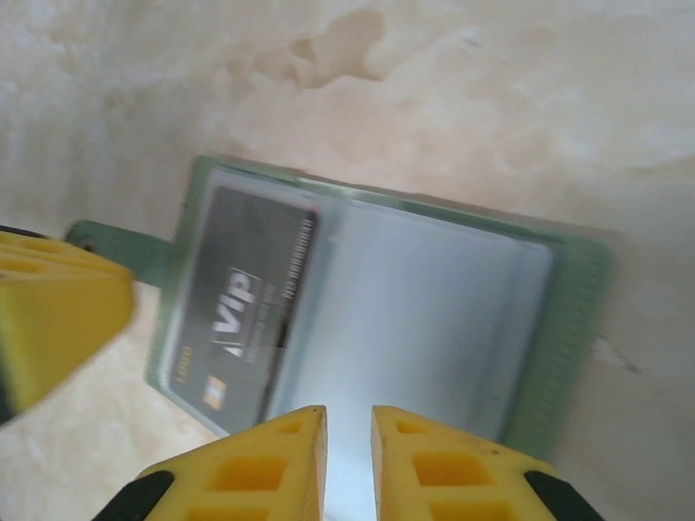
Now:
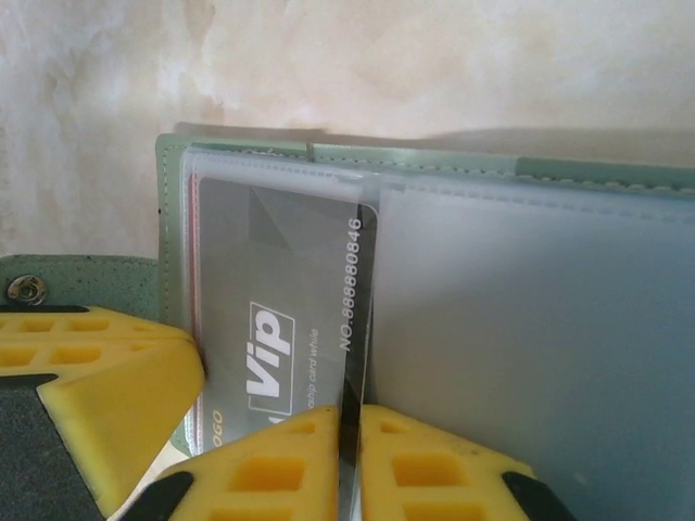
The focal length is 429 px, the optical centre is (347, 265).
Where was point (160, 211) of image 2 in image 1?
[184, 205]
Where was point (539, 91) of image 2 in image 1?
[421, 171]
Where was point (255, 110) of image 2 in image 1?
[266, 152]
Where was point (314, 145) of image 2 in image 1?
[298, 178]
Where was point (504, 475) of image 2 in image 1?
on the gripper
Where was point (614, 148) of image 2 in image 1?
[449, 204]
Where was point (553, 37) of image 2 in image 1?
[430, 146]
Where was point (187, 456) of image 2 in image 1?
[158, 390]
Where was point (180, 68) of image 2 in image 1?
[220, 116]
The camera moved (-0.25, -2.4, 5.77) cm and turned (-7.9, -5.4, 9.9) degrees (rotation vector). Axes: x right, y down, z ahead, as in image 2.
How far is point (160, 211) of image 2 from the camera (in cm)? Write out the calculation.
In image 1: (184, 205)
Lens distortion: small
Without the rotation = (184, 205) rotated by (7.9, 5.4, -9.9) degrees = (213, 172)
Parallax in x = 213 - 160 = 53 px
Pixels from centre = 213 - 347 = -134 px
Depth = (focal length * move right - pixels from centre * move ahead) / parallax = (429 * (-0.25) - (-134) * 5.77) / 53 = (-107.25 - (-773.18)) / 53 = 665.93 / 53 = 12.6 cm
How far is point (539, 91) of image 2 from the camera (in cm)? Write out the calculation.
In image 1: (421, 171)
Lens distortion: small
Without the rotation = (421, 171) rotated by (7.9, 5.4, -9.9) degrees = (444, 88)
Parallax in x = 444 - 539 = -95 px
Pixels from centre = 444 - 347 = 97 px
Depth = (focal length * move right - pixels from centre * move ahead) / parallax = (429 * (-0.25) - 97 * 5.77) / (-95) = (-107.25 - 559.69) / (-95) = -666.94 / (-95) = 7.0 cm
